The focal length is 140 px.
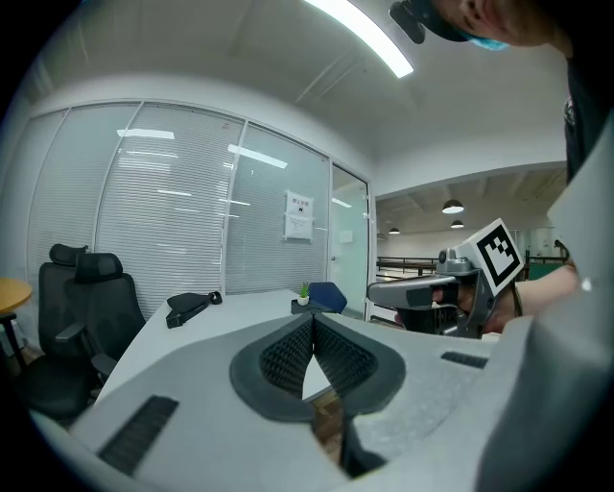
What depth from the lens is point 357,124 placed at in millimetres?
2100

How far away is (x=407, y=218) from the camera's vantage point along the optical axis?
14.530 feet

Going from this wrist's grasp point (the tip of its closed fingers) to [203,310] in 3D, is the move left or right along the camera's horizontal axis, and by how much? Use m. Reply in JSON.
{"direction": "left", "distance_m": 0.613}

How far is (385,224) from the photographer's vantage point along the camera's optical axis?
4.792 metres

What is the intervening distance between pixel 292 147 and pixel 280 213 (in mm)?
779

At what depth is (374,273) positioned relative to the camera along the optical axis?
7.157 feet

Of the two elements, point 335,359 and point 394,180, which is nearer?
point 335,359

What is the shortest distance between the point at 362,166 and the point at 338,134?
0.641 meters

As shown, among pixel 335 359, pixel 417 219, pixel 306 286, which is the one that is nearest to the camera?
pixel 335 359

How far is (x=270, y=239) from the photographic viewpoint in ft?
4.112

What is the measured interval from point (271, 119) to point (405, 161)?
1981 mm

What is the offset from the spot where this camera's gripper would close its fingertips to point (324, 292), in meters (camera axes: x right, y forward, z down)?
(0.136, 1.197, 0.403)

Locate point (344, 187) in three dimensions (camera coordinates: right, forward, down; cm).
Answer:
(49.9, 192.5, -78.4)

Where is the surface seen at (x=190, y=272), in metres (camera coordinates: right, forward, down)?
(-0.859, 0.865, 0.208)

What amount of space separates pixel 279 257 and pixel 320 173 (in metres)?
1.089

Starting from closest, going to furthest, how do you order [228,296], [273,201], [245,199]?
[228,296] → [245,199] → [273,201]

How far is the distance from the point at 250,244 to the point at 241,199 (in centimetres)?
38.7

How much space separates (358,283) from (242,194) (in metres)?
1.887

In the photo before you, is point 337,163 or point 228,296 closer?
point 228,296

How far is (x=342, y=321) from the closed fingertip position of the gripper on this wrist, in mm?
26

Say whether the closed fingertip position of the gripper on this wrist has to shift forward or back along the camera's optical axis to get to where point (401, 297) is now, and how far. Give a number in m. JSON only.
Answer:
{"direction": "forward", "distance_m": 0.026}

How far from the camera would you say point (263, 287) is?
1199mm

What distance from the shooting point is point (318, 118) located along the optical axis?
1.631m

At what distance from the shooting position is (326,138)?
1.696 m

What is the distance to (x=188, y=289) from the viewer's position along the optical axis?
33.29 inches

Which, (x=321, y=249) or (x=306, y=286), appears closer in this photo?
(x=306, y=286)

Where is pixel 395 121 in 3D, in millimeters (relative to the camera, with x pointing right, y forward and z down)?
(1498, 1838, -2121)
